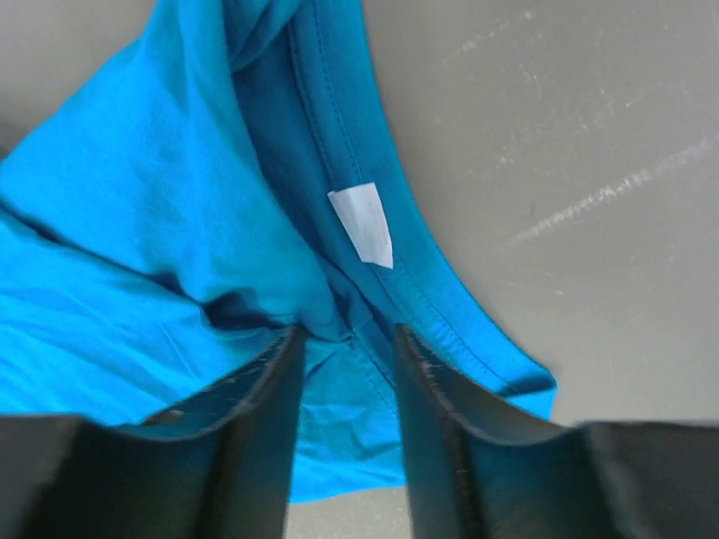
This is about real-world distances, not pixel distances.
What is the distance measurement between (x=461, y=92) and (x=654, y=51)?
5.1 centimetres

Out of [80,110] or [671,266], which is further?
[671,266]

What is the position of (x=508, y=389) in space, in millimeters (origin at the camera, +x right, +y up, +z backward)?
(55, -43, -163)

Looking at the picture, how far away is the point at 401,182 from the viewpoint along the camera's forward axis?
137 mm

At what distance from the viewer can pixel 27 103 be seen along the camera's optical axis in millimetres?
143

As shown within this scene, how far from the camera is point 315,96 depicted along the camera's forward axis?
129 mm

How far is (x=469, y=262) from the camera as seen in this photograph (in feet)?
0.484

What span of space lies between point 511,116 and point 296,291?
83 millimetres

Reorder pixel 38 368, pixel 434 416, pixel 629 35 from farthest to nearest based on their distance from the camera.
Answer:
pixel 38 368 > pixel 629 35 > pixel 434 416

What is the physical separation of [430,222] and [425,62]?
48 mm

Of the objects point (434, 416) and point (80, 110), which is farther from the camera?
point (80, 110)

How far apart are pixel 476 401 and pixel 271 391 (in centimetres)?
4.0

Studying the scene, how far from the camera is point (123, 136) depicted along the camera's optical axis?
11.5 cm

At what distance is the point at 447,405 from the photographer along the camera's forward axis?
0.265ft

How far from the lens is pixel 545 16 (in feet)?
0.380

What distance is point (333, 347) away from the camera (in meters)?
0.155

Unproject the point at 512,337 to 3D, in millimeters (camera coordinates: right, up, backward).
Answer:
(55, -23, -157)
